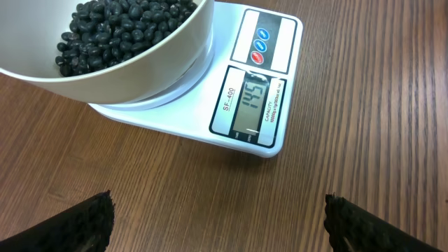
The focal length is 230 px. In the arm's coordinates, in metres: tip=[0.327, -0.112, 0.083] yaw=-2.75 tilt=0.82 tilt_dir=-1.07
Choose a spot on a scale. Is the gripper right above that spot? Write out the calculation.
Scale: at (222, 107)
Going straight down, the gripper lands at: (238, 209)
Error right in the picture ≈ -0.010 m
Error up in the picture ≈ 0.083 m
Picture right, in the arm's axes = (cos(yaw), sin(yaw)) = (cos(-2.75), sin(-2.75)) = (-0.924, -0.382)
Picture up, in the arm's axes = (-sin(yaw), cos(yaw)) = (0.382, -0.924)
Move = error right × picture right + error up × picture up = -0.010 × (-0.924, -0.382) + 0.083 × (0.382, -0.924) = (0.041, -0.073) m
Goal = tip + move = (0.327, -0.112) + (0.041, -0.073) = (0.368, -0.185) m
Length of the move = √(0.041² + (-0.073)²) = 0.084 m
Lined up (within 0.02 m)? 0.084 ≥ 0.02, so no
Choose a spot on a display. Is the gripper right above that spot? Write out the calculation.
Display: at (250, 101)
Going straight down, the gripper lands at: (238, 209)
Error right in the picture ≈ 0.014 m
Error up in the picture ≈ 0.089 m
Picture right, in the arm's axes = (cos(yaw), sin(yaw)) = (cos(-2.75), sin(-2.75)) = (-0.924, -0.382)
Picture up, in the arm's axes = (-sin(yaw), cos(yaw)) = (0.382, -0.924)
Move = error right × picture right + error up × picture up = 0.014 × (-0.924, -0.382) + 0.089 × (0.382, -0.924) = (0.021, -0.088) m
Goal = tip + move = (0.327, -0.112) + (0.021, -0.088) = (0.348, -0.200) m
Length of the move = √(0.021² + (-0.088)²) = 0.090 m
Lined up (within 0.02 m)? 0.090 ≥ 0.02, so no
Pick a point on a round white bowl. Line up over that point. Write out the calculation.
Round white bowl: at (35, 20)
Going straight down, the gripper lands at: (238, 209)
Error right in the picture ≈ -0.165 m
Error up in the picture ≈ 0.148 m
Picture right, in the arm's axes = (cos(yaw), sin(yaw)) = (cos(-2.75), sin(-2.75)) = (-0.924, -0.382)
Picture up, in the arm's axes = (-sin(yaw), cos(yaw)) = (0.382, -0.924)
Move = error right × picture right + error up × picture up = -0.165 × (-0.924, -0.382) + 0.148 × (0.382, -0.924) = (0.209, -0.074) m
Goal = tip + move = (0.327, -0.112) + (0.209, -0.074) = (0.536, -0.186) m
Length of the move = √(0.209² + (-0.074)²) = 0.222 m
Already lined up (within 0.02 m)? 0.222 ≥ 0.02, so no
